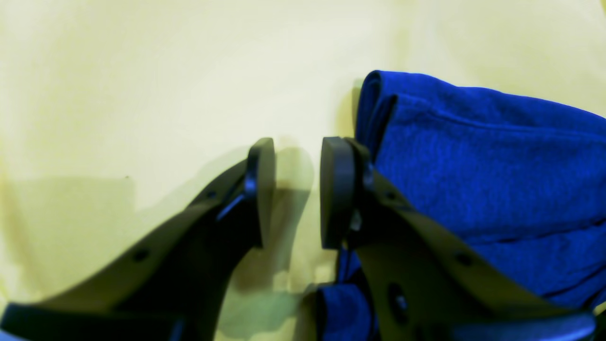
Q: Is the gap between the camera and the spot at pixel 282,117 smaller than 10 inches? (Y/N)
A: Y.
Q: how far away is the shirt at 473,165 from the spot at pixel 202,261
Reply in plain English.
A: Taking depth into account, the spot at pixel 202,261 and the shirt at 473,165 are 6 inches apart.
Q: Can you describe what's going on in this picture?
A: A dark two-fingered gripper reaches in from the bottom of the view over a pale, cream-colored surface. On the right lies a piece of blue fabric with folds and a stitched seam, and one finger is right beside its edge. Soft shadows fall across the surface to the left.
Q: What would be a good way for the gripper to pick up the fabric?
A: Pinch a raised fold or edge gently between the two fingers and lift it slowly.
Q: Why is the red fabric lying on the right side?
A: The fabric on the right is actually blue, not red, and the photo doesn't show why it's there.
